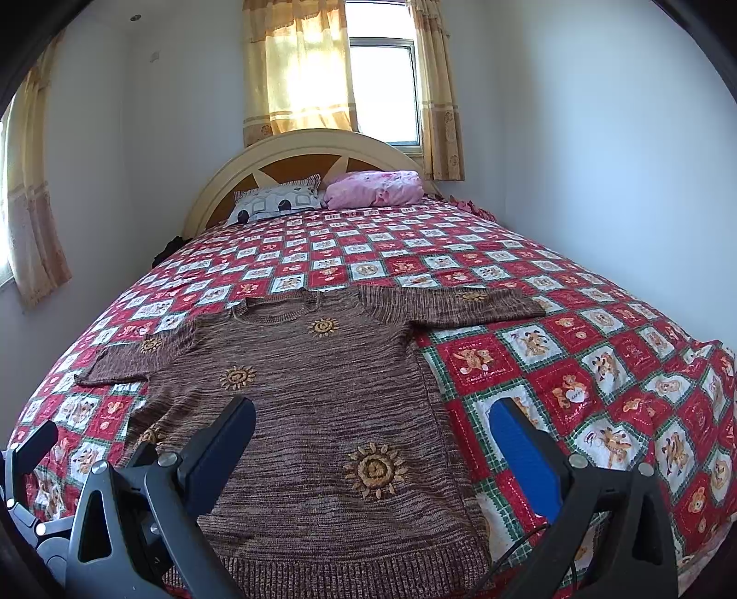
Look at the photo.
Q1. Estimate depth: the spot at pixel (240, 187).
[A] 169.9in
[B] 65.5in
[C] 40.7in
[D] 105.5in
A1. B

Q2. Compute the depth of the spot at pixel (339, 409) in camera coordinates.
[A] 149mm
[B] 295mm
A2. B

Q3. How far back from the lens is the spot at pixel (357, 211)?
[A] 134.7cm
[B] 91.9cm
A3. A

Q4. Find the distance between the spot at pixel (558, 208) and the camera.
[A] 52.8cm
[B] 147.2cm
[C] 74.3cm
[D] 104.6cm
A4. B

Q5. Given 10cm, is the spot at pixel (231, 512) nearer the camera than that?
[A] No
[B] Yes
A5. A

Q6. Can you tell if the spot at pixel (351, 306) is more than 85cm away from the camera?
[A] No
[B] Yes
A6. A

